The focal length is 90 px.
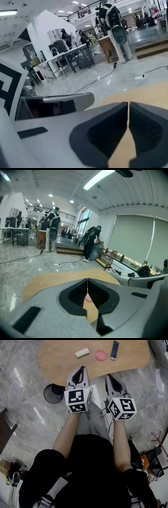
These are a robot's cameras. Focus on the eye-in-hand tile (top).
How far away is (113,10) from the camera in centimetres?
148.6

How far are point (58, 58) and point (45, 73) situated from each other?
2.910 ft

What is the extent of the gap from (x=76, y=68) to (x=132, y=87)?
9.129 feet

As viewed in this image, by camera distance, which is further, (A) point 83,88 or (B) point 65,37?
(B) point 65,37

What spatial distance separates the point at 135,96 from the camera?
20.61 inches

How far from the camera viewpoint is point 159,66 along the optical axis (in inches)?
47.27

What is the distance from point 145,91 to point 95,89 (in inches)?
51.30

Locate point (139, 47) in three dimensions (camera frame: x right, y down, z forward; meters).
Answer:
(1.372, -0.922, 1.930)

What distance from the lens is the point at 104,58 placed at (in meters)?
2.910

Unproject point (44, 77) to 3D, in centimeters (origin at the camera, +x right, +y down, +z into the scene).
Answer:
(-158.0, -19.8, 395.8)

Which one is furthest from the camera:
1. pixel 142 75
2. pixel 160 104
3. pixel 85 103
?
pixel 142 75

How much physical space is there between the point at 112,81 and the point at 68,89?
1.132 metres

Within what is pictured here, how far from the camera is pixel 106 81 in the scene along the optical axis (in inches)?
70.43

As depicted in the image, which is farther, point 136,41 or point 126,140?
point 136,41

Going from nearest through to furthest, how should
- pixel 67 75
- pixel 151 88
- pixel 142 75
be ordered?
pixel 151 88, pixel 142 75, pixel 67 75

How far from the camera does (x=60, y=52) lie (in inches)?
145.40

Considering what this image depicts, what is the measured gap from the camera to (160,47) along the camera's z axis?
4.929 feet

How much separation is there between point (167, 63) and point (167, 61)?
10.8 centimetres

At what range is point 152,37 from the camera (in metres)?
1.983

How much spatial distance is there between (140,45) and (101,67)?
1.297 metres

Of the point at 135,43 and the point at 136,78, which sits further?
the point at 135,43

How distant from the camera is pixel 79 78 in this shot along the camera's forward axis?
267.5cm

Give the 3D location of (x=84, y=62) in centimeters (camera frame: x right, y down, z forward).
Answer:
(0.9, -71.9, 322.3)
